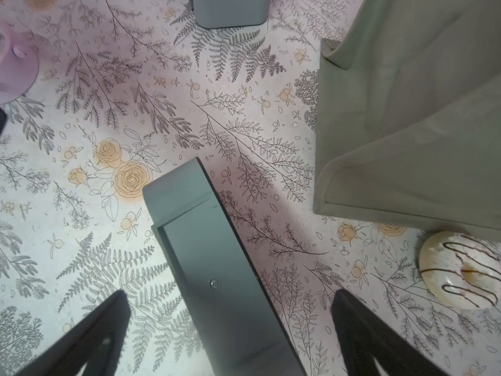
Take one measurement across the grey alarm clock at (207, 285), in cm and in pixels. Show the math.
Real span ≈ 4.2 cm
Edges: (182, 297), (252, 265)
Apparent span = √((252 − 182)² + (297 − 265)²) = 77 px
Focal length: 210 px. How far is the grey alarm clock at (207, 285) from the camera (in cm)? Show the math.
Distance = focal length × real span ÷ apparent span = 210 × 4.2 ÷ 77 = 11.5 cm
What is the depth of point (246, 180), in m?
0.237
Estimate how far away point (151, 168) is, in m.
0.232
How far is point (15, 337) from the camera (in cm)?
19.2
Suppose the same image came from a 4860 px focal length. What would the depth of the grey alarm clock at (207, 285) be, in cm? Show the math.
Distance = focal length × real span ÷ apparent span = 4860 × 4.2 ÷ 77 = 265.1 cm
